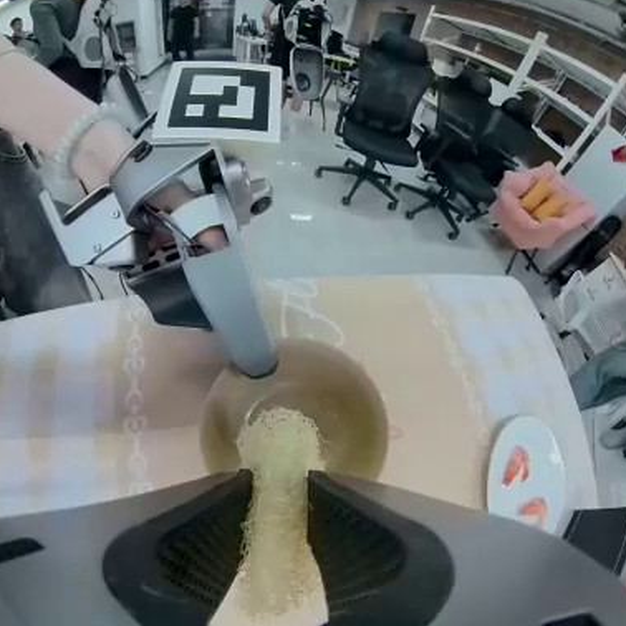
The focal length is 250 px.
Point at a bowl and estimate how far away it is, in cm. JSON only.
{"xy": [332, 406], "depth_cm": 18.4}
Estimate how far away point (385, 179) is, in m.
1.794
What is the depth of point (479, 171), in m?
1.426
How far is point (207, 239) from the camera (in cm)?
12.1
